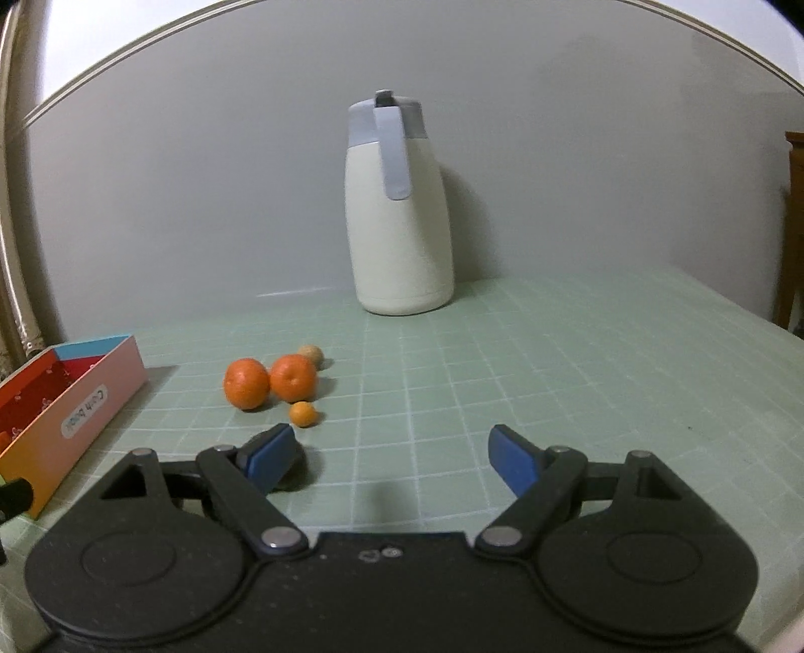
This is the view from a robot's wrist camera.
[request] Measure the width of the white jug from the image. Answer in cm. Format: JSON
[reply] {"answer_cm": 12.3}
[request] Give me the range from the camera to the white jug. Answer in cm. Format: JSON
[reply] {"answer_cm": 41.5}
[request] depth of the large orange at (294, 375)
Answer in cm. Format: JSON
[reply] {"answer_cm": 29.6}
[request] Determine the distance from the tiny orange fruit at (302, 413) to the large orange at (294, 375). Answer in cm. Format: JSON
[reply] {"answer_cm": 3.9}
